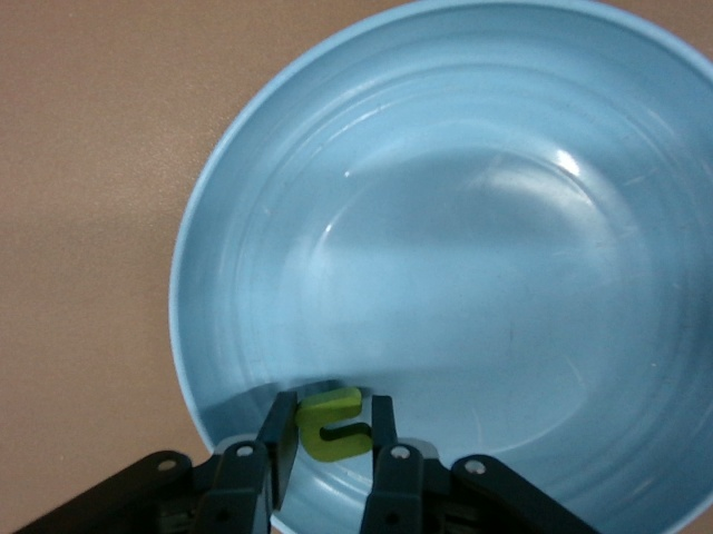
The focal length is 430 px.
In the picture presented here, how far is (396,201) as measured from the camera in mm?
151

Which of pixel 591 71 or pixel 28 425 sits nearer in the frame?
pixel 591 71

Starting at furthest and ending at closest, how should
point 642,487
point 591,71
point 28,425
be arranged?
point 28,425 > point 642,487 > point 591,71

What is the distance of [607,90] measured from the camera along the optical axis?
133mm

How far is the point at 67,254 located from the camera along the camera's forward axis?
0.163 m

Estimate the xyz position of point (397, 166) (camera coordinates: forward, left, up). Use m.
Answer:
(0.148, -0.013, 0.036)

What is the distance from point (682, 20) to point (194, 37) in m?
0.163

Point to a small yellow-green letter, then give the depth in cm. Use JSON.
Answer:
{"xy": [315, 427], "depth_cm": 14.8}

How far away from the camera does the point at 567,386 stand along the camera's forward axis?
161 millimetres

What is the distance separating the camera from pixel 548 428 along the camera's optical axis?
6.46 inches

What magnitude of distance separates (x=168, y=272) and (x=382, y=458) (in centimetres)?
10.5

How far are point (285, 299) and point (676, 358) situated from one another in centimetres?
14.2

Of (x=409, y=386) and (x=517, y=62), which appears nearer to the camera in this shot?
(x=517, y=62)

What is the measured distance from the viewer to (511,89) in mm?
139

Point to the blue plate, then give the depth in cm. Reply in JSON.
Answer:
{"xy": [468, 211], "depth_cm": 15.1}

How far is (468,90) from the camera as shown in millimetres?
140

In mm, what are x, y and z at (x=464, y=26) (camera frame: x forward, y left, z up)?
(125, -30, 72)

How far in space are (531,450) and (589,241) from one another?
0.082 metres

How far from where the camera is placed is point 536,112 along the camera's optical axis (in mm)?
141
